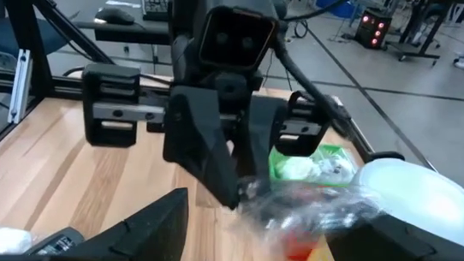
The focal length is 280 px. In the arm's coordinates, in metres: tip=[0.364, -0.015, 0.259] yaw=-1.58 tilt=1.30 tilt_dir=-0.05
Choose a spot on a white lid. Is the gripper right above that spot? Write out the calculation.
White lid: pixel (425, 199)
Spot straight below the gripper: (253, 210)
Error right in the picture ≈ 0.150 m
Error up in the picture ≈ 0.072 m
Picture right, in the arm's axes = (cos(yaw), sin(yaw)) = (cos(-1.58), sin(-1.58)) = (-0.009, -1.000)
Picture up, in the arm's axes = (-sin(yaw), cos(yaw)) = (1.000, -0.009)
Move = error right × picture right + error up × picture up = 0.150 × (-0.009, -1.000) + 0.072 × (1.000, -0.009) = (0.071, -0.151) m
Goal = tip + move = (0.364, -0.015) + (0.071, -0.151) = (0.435, -0.166) m
Length of the move = √(0.071² + (-0.151)²) = 0.167 m
Lined up (within 0.02 m)? 0.167 ≥ 0.02, so no
